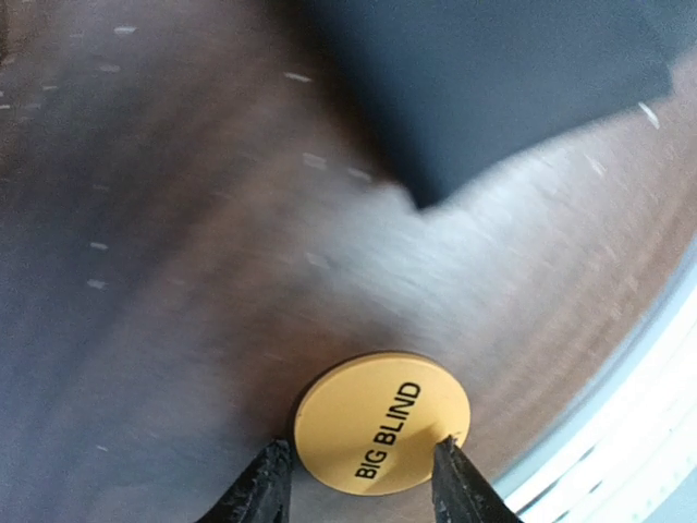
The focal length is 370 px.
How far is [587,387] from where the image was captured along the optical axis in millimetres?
103

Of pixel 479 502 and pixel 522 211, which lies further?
pixel 522 211

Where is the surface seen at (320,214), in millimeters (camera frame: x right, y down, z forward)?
(-8, -13, 79)

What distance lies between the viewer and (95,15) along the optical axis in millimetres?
59

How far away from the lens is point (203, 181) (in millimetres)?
74

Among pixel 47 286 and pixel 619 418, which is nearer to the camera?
pixel 47 286

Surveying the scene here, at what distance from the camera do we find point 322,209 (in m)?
0.079

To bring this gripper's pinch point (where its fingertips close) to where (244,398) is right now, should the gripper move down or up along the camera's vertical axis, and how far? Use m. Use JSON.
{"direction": "up", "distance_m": 0.020}

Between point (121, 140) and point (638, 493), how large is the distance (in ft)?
0.844

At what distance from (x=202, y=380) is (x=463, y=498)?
2.69 inches

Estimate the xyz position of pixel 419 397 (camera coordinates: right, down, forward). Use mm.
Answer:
(16, 32, 89)

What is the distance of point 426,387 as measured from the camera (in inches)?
3.49

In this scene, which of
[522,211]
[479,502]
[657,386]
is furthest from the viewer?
[657,386]

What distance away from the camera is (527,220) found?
86 mm

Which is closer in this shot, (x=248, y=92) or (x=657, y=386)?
(x=248, y=92)

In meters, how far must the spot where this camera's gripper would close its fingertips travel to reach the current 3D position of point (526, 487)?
0.070

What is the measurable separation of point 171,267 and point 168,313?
12 millimetres

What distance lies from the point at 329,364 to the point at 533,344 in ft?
0.188

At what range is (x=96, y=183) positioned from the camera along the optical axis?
7.0 centimetres

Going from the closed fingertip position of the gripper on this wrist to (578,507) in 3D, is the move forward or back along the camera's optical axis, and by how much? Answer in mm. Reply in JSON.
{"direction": "forward", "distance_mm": 28}

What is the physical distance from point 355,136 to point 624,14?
82 mm

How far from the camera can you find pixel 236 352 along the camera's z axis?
0.084 meters

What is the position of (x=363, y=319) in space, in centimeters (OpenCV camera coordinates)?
(0.1, 1.1, 8.6)

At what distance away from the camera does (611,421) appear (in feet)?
0.360

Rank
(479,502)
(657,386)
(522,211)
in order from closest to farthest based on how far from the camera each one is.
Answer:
(479,502) < (522,211) < (657,386)

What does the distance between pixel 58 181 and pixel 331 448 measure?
0.099 metres

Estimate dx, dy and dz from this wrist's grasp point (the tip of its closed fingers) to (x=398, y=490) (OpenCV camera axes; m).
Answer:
(0.011, 0.013, 0.003)
